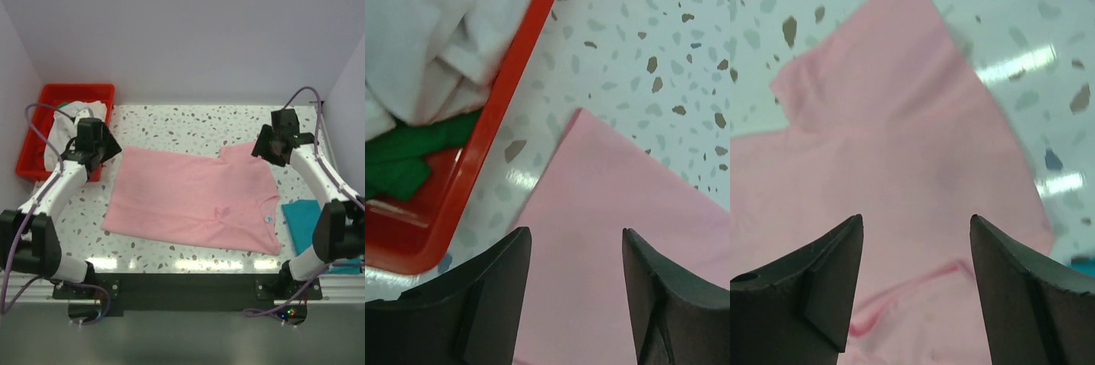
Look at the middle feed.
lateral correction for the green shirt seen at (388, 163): Left
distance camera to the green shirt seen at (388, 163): 8.5 inches
